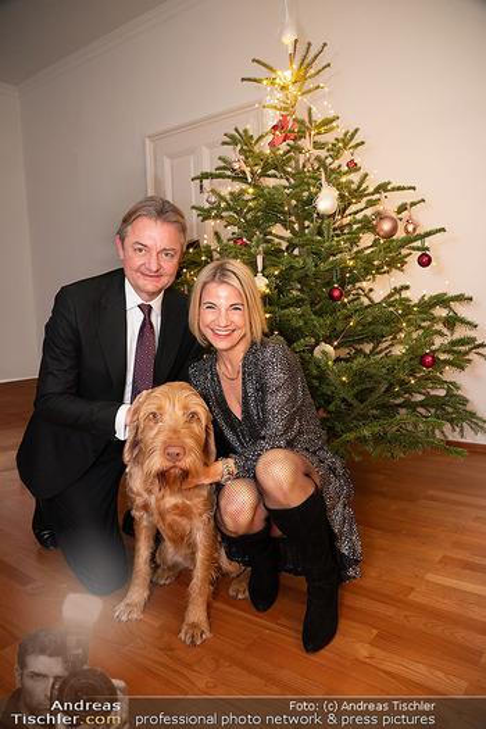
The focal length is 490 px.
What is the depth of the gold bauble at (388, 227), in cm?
268.8
